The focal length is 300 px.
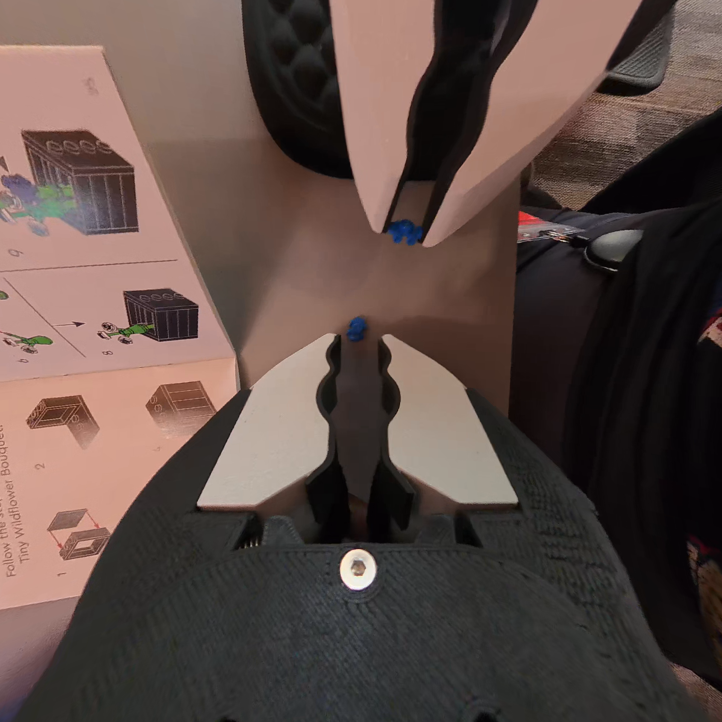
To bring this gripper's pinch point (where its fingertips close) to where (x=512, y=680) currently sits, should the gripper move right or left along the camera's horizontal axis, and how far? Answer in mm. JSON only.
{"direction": "right", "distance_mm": 20}

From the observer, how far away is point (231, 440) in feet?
0.254

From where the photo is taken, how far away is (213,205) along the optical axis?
14.3 cm

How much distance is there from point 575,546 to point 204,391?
141 millimetres

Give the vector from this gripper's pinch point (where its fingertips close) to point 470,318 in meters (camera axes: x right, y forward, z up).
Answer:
(0.057, 0.012, 0.012)

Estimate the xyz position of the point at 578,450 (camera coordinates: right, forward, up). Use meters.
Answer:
(0.115, 0.160, -0.047)

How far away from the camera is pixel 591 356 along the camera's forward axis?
16.2cm

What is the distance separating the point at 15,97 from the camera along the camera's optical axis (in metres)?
0.072

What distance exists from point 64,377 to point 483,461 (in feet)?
0.568

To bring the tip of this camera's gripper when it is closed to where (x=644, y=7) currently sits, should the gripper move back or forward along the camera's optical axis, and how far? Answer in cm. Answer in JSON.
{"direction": "back", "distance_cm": 8.0}

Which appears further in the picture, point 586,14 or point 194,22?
point 194,22

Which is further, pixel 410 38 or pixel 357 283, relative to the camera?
pixel 357 283

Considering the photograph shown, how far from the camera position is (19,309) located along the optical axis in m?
0.108

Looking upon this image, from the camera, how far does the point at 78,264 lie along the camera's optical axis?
0.100 m

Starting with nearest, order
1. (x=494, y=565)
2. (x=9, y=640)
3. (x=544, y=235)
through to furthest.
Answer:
(x=494, y=565)
(x=9, y=640)
(x=544, y=235)

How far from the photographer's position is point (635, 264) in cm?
16.3

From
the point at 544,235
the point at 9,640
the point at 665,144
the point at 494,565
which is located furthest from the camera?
the point at 665,144

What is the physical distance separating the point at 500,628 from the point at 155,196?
0.417 feet

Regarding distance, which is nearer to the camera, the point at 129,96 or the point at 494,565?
the point at 494,565

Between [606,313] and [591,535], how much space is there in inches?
5.91

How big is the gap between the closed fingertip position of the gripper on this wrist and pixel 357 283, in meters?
0.029

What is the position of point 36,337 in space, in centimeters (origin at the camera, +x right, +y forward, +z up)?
(-12.5, 11.7, 0.9)

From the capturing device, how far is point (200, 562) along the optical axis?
0.054 meters

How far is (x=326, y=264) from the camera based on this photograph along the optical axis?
0.486ft

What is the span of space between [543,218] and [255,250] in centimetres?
24.8

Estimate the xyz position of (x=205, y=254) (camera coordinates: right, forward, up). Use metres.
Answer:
(-0.073, 0.143, 0.050)

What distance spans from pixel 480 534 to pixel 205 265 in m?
0.150
